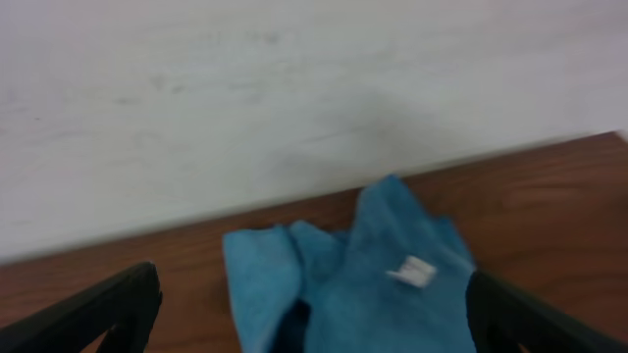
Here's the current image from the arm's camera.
How far is the spot at x=351, y=31 to the spot at x=515, y=47, in cm?
Answer:
14.8
How far away does the spot at x=409, y=81 sit from the point where this was shot, in cm?
Answer:
27.6
Camera distance of the spot at x=324, y=288, in cm?
Answer:
24.3
From the camera, how far is the spot at x=404, y=111, in cm?
Answer:
29.9
Compare the spot at x=351, y=31 with the spot at x=550, y=143: which one is closer to the camera?
Answer:
spot at x=351, y=31
What is the depth value of the spot at x=515, y=47, in cm?
Answer:
26.9
please estimate depth for the spot at x=91, y=145
Give it in cm.
Answer:
26.7
